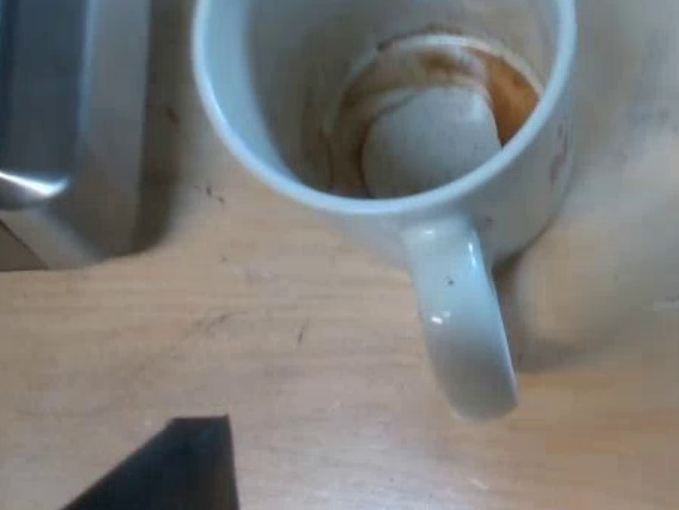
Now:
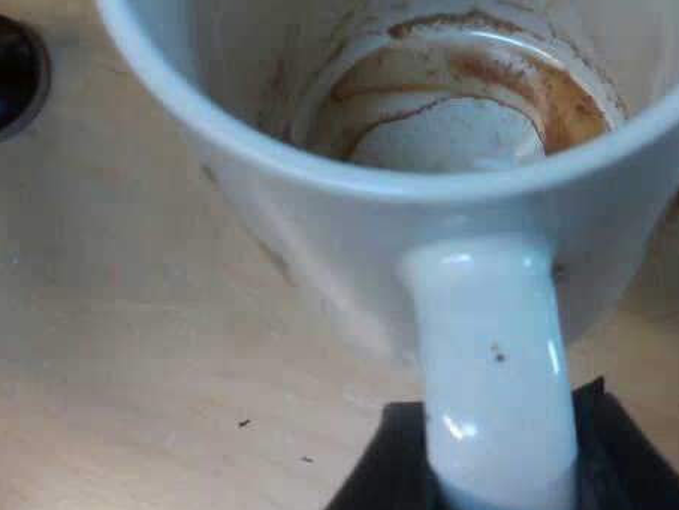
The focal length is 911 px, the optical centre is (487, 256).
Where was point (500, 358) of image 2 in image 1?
moved
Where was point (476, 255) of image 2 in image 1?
moved
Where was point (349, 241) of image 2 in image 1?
moved
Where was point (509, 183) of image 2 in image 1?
moved
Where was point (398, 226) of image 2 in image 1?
moved
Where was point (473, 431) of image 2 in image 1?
moved
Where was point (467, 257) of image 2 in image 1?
moved
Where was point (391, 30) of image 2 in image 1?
moved
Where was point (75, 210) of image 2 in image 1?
out of view
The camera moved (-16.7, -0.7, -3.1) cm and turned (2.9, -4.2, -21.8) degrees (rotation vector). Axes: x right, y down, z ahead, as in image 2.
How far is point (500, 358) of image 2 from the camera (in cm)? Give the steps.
Match in image 1: it moved, so can't triangulate
Estimated depth ≈ 9.6 cm
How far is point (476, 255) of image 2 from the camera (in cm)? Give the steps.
Match in image 1: it moved, so can't triangulate
Estimated depth ≈ 10.1 cm
